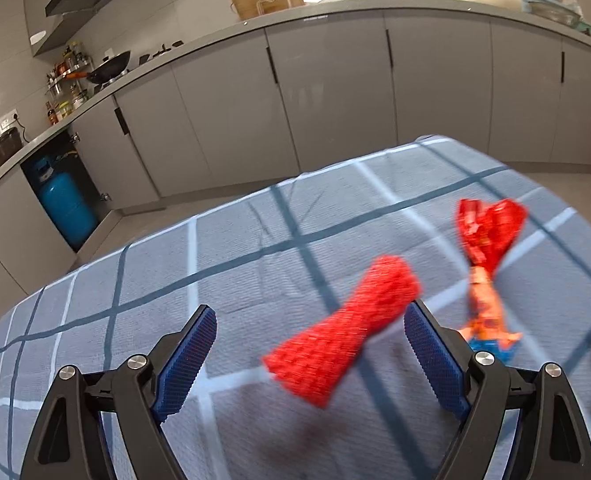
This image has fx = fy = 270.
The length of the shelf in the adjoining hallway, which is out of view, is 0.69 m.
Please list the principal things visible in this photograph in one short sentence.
A red mesh-textured object, a shiny red and orange wrapped item, a checked cloth, two gripper fingers, grey cabinets, a black pan and a blue gas cylinder are visible.
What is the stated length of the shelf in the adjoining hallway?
0.69 m
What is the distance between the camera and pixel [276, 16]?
712 millimeters.
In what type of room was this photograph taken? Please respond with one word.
Kitchen
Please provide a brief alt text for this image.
Robot gripper approaching a red textured object
